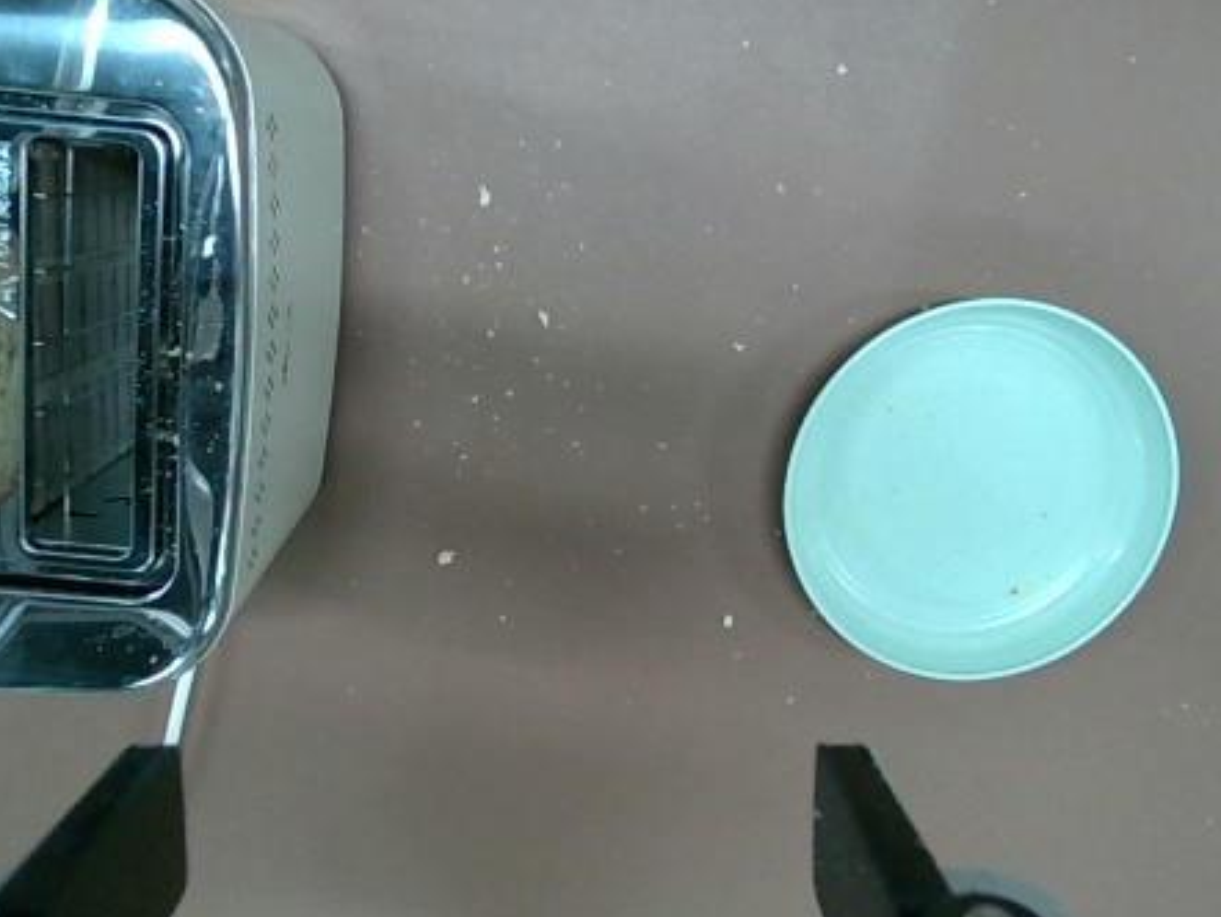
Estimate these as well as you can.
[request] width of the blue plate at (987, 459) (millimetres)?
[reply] 199
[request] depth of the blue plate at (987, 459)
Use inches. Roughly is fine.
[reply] 21
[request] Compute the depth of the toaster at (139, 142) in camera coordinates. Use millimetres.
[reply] 333
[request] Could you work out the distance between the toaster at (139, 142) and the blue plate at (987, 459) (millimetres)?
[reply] 423
